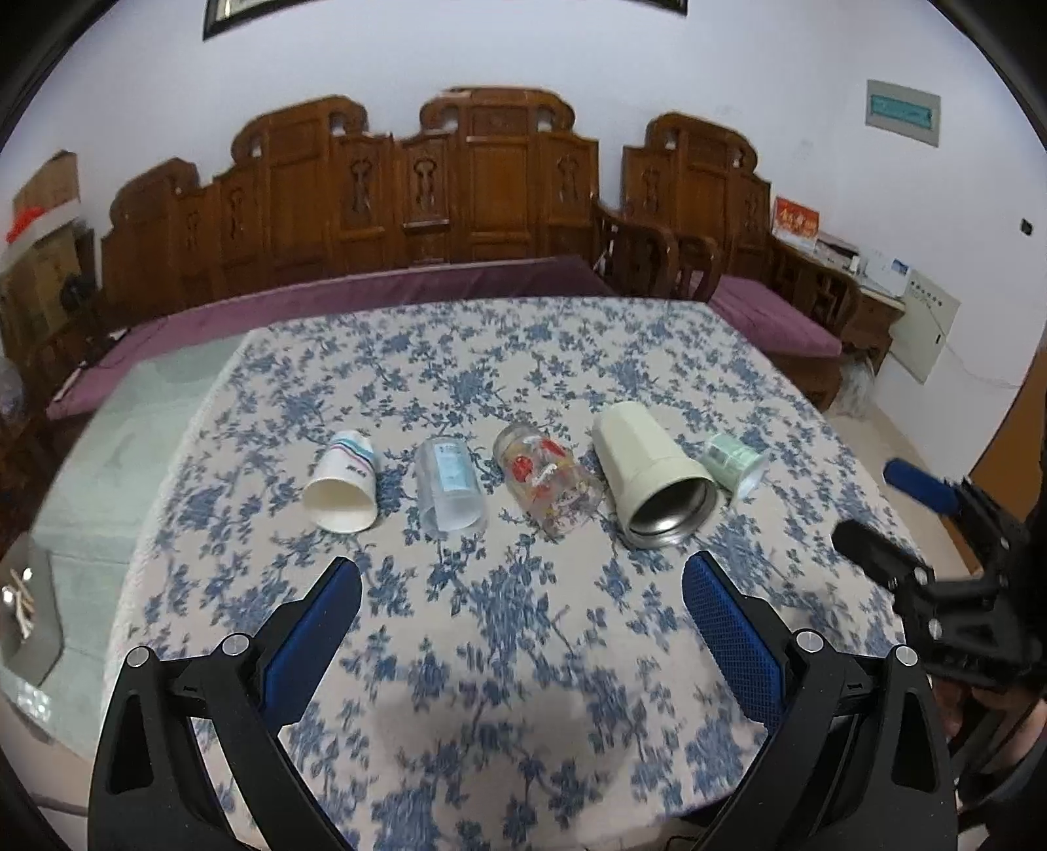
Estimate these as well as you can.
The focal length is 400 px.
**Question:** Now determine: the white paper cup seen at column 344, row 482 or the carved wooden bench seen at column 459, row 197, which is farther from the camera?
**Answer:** carved wooden bench

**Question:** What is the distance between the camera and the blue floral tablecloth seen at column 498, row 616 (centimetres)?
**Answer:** 30.1

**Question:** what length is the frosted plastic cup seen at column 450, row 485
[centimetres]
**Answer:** 8.9

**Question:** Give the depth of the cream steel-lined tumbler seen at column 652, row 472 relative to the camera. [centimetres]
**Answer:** 31.5

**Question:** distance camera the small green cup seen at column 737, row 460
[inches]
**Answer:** 14.8

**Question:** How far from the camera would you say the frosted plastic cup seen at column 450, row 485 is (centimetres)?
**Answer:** 32.8

